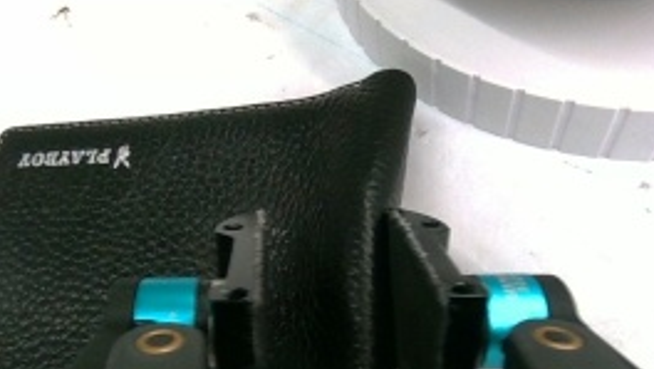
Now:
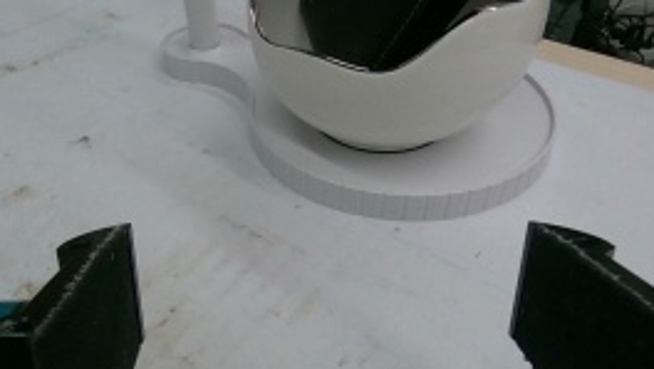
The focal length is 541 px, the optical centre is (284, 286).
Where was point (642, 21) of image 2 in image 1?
out of view
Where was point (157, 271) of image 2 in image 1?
hidden
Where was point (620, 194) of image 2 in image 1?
out of view
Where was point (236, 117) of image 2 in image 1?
out of view
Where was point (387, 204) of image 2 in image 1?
[630, 128]
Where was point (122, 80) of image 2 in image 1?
out of view
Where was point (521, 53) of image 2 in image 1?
out of view
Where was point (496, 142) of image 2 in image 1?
out of view
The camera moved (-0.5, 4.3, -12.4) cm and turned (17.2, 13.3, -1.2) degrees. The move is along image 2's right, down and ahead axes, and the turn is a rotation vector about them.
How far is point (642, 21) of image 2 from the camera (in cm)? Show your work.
Same point in image 1: out of view, so can't triangulate
Depth by eye: about 164.8 cm
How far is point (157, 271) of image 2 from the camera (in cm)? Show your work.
Same point in image 1: hidden, so can't triangulate
Depth by eye: about 23.5 cm
